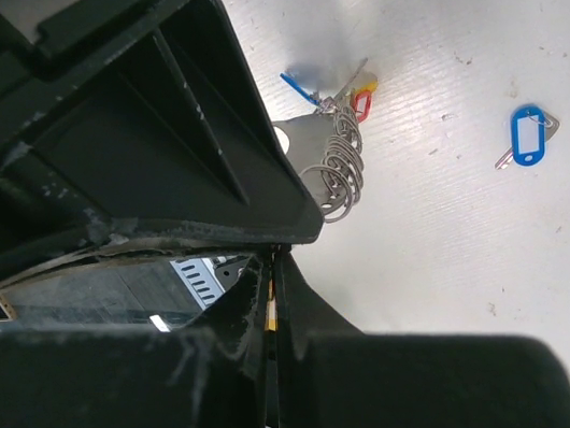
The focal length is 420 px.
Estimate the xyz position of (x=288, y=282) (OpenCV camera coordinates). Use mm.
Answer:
(1, 17, 108)

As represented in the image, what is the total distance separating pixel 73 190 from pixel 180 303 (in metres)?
0.449

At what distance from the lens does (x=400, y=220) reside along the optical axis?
1.247ft

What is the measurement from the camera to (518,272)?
381mm

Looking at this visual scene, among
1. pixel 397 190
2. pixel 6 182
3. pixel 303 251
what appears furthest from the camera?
pixel 303 251

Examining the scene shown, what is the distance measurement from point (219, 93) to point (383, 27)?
0.239m

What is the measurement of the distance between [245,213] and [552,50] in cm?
29.4

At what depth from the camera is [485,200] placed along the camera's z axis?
0.355 m

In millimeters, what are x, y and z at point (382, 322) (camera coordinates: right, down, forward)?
(102, 113, 441)

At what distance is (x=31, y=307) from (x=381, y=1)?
1.821ft

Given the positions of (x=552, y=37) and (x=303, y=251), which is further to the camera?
(x=303, y=251)

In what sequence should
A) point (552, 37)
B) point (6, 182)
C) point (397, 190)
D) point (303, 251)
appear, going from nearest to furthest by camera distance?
point (6, 182) < point (552, 37) < point (397, 190) < point (303, 251)

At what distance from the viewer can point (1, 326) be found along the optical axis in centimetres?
58.5

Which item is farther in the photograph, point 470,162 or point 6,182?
point 470,162

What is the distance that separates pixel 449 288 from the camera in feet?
1.327

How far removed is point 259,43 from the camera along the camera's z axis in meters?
0.330

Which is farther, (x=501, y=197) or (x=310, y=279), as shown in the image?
(x=310, y=279)

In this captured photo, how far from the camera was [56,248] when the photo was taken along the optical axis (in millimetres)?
61

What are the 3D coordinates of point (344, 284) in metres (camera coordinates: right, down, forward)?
(0.060, 0.071, 0.427)

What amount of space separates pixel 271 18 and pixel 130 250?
0.277 metres

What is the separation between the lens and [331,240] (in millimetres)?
405

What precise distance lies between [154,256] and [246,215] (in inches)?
1.03

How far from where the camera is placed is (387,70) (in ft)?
1.051
